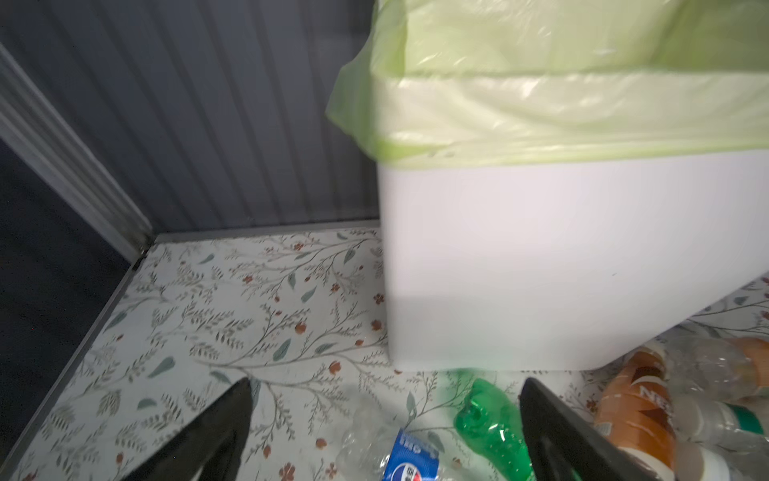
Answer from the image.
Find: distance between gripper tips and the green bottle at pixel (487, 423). 0.224 m
